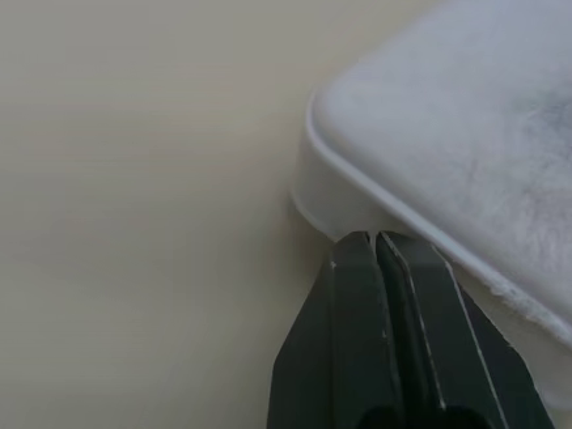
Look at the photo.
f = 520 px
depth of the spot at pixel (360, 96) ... 4.1 inches
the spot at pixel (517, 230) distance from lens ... 3.5 inches
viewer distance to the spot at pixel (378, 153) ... 3.8 inches
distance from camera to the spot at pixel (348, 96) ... 4.1 inches
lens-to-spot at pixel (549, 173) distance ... 3.8 inches
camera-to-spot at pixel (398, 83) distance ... 4.3 inches
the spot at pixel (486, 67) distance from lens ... 4.5 inches
